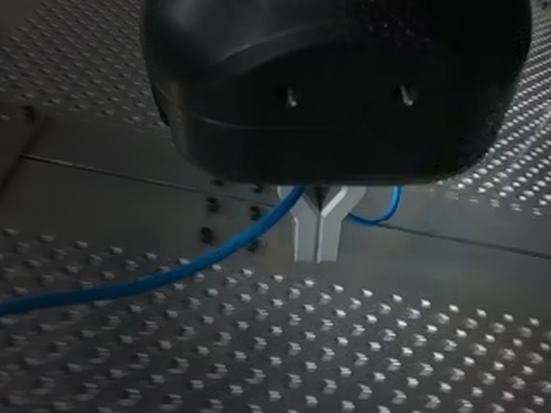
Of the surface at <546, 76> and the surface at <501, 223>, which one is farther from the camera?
Looks like the surface at <546, 76>.
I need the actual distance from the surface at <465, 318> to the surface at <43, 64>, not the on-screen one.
My estimate is 0.384 m.
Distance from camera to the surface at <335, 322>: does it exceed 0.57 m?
no
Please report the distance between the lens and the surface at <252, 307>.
It's about 0.306 m away.
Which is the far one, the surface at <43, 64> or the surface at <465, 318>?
The more distant is the surface at <43, 64>.
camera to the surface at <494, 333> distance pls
About 0.336 m.
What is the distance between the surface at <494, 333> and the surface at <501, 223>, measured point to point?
~0.123 m
